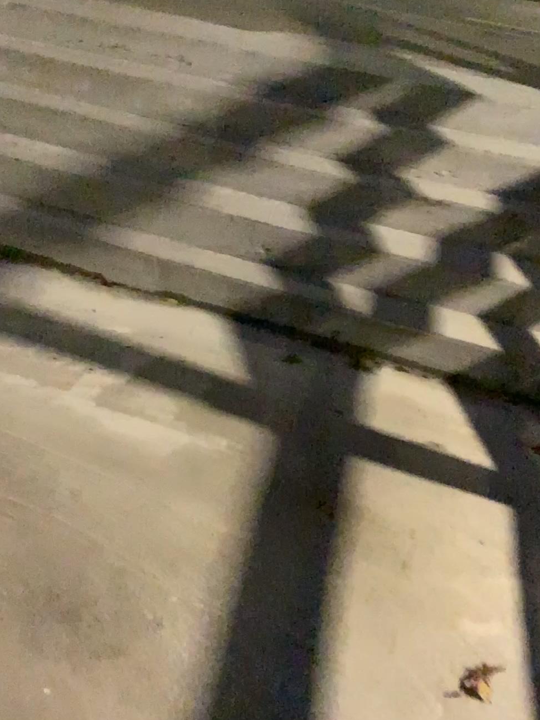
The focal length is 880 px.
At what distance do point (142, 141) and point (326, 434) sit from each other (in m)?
1.95

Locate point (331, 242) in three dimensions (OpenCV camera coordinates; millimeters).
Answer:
(252, -484, 3653)

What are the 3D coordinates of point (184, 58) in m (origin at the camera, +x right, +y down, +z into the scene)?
(-0.43, -1.52, 4.52)

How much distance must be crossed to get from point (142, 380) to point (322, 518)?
0.89 meters

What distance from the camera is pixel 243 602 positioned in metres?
2.09

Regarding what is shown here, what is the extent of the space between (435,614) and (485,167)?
227 cm

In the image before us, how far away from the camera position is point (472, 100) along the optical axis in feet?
13.3

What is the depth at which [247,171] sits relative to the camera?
3.93 meters

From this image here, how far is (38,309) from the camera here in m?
3.41

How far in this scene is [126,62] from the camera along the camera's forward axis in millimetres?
4442

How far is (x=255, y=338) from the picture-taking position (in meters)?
3.40

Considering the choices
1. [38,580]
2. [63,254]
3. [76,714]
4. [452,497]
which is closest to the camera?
[76,714]

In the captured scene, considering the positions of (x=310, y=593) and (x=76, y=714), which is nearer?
(x=76, y=714)

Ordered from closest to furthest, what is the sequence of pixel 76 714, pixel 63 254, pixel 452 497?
1. pixel 76 714
2. pixel 452 497
3. pixel 63 254

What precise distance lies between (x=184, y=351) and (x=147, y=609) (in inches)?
53.7

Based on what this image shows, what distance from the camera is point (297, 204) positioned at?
379 cm

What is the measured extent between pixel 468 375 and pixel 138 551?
1526 mm

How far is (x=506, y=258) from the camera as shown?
3.51 m

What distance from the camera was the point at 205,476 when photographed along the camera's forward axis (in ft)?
8.33

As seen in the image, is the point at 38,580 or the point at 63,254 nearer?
the point at 38,580

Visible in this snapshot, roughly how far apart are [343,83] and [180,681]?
311 cm

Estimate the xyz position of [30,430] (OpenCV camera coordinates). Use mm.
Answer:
(-710, 209, 2630)
